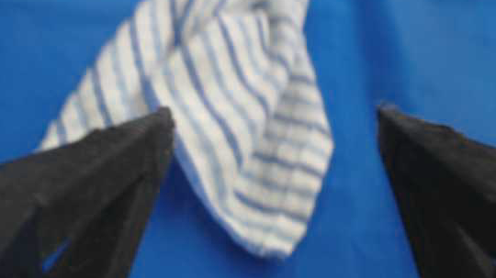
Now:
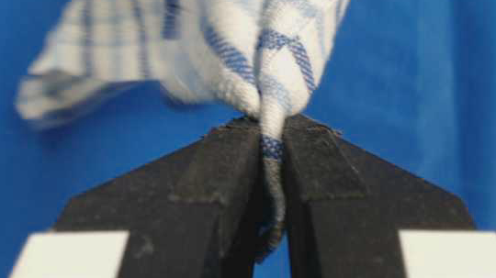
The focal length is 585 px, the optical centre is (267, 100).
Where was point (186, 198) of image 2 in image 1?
on the gripper
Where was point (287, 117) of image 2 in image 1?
moved
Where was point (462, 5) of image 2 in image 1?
[375, 96]
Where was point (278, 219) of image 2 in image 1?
moved
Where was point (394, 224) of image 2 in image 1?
on the gripper
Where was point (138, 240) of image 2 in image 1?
on the gripper
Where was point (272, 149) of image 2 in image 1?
moved
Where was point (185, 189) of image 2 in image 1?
on the gripper
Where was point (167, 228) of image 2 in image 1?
on the gripper
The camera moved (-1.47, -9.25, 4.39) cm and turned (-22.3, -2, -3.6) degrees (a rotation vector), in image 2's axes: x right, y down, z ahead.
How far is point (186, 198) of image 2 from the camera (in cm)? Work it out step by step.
Same point in image 1: it moves with the camera, so can't triangulate
Depth by eye ~ 9.0 cm
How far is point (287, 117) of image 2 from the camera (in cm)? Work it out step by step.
Same point in image 1: it moved, so can't triangulate
Depth by eye ~ 13.5 cm
